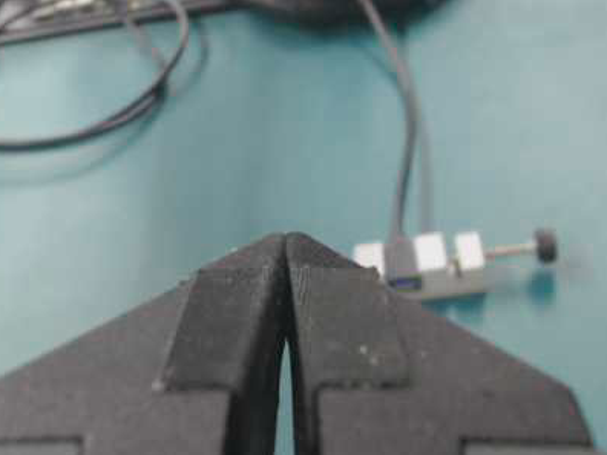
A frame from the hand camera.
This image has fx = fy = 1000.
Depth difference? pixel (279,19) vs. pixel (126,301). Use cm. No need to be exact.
27

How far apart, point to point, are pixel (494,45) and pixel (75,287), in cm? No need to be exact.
36

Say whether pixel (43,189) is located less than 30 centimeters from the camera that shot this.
no

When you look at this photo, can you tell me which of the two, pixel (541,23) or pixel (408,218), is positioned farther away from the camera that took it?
pixel (541,23)

